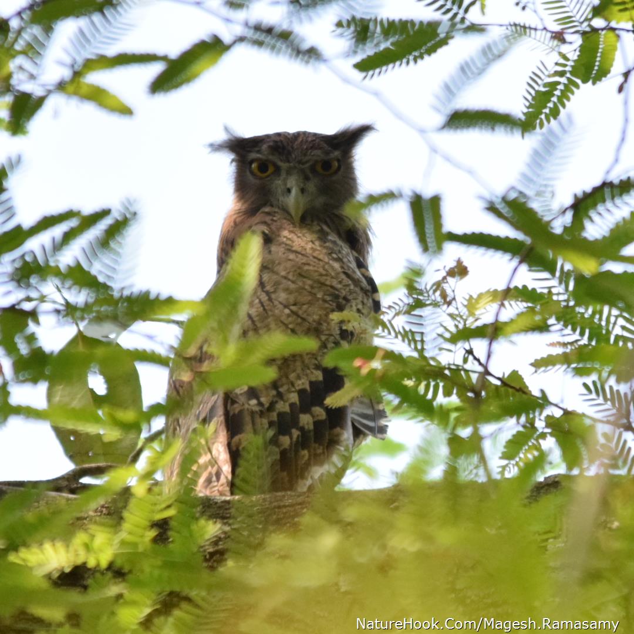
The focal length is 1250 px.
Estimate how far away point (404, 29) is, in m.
1.297
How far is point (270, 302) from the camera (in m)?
1.879
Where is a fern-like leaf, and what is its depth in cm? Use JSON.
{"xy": [407, 49], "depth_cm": 129.5}
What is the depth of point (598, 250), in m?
1.098
